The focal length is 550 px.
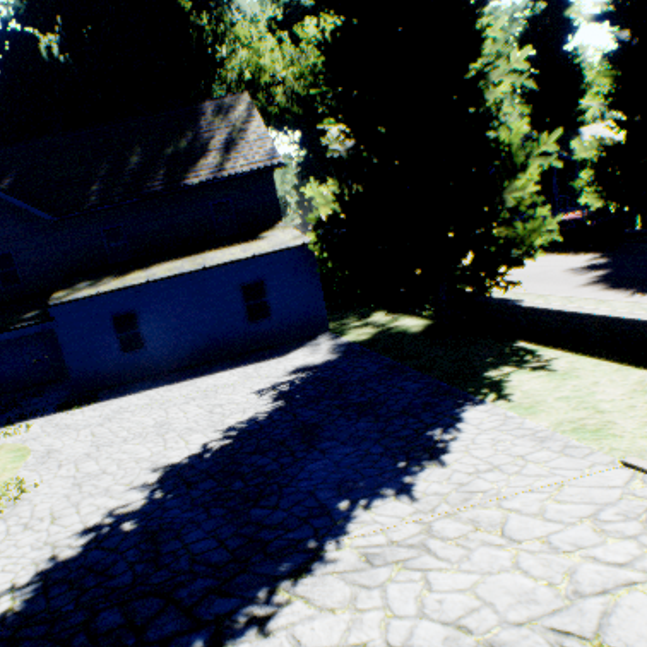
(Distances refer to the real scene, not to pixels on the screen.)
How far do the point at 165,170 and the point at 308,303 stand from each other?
9821mm

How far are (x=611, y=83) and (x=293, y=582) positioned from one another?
3282 centimetres

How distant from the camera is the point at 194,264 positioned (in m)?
21.2

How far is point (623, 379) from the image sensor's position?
10.9 metres

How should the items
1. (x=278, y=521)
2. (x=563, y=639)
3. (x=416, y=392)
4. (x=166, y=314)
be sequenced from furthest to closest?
(x=166, y=314) > (x=416, y=392) > (x=278, y=521) > (x=563, y=639)

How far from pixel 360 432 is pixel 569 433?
11.2 feet

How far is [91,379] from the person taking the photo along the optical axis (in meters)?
19.8

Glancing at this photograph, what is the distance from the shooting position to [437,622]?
16.5 ft

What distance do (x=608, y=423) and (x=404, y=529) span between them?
412 cm

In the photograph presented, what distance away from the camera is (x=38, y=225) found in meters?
23.4

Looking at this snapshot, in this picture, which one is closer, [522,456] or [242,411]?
[522,456]

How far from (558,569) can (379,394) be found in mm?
7184

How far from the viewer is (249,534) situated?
7.26 meters

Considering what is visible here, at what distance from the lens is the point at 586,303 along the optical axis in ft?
56.8

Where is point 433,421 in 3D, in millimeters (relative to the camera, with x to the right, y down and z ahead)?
(1975, 1886, 10399)

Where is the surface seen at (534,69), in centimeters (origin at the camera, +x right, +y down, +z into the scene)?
(1868, -2261, 5862)

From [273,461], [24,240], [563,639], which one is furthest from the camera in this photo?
[24,240]

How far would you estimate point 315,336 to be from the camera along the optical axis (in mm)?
21414

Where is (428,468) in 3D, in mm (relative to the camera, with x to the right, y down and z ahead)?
(1569, 2261, 8500)

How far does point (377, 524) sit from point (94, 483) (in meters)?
6.15

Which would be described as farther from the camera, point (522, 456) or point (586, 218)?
point (586, 218)

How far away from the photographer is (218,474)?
376 inches

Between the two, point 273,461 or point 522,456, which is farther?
point 273,461
